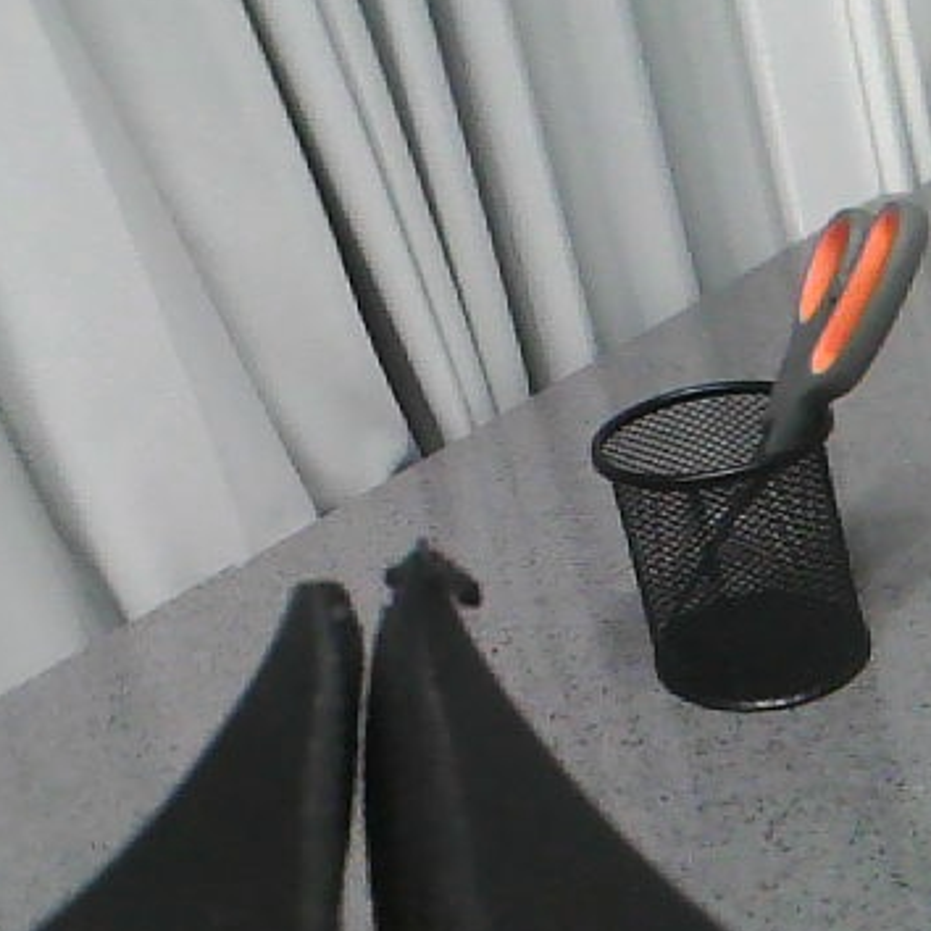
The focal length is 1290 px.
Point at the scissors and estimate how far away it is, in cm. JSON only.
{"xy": [866, 259], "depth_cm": 47.1}
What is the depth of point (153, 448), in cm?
68.2
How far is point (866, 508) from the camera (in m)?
0.60
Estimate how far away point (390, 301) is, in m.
0.81
